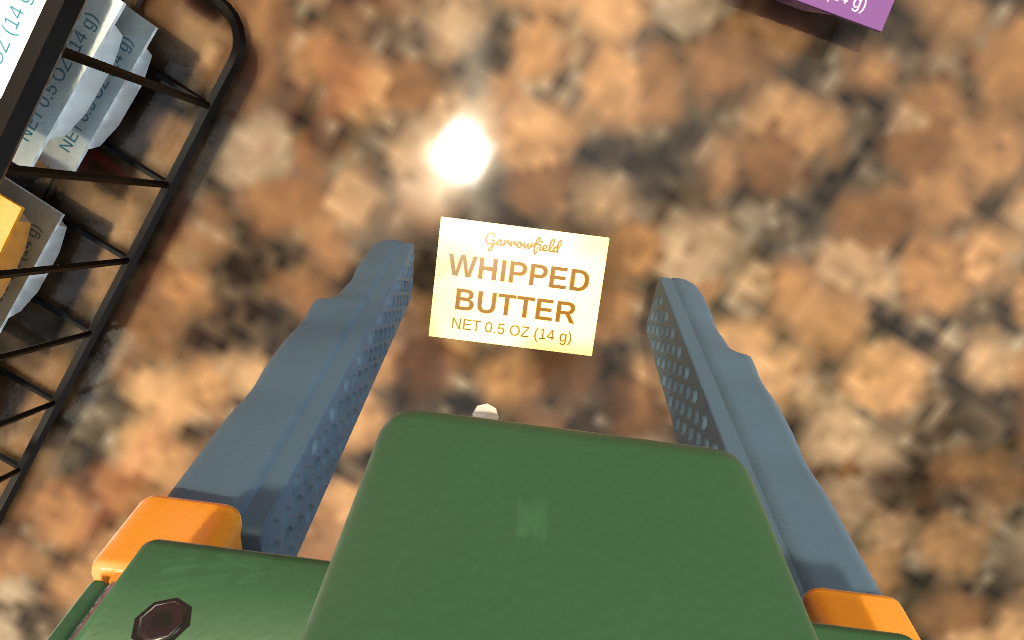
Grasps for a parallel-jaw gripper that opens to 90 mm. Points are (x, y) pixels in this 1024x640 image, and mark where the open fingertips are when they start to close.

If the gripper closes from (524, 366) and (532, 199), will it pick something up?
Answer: Yes

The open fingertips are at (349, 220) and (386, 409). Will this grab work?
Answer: No

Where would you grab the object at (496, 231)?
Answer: [[506, 371], [530, 189]]

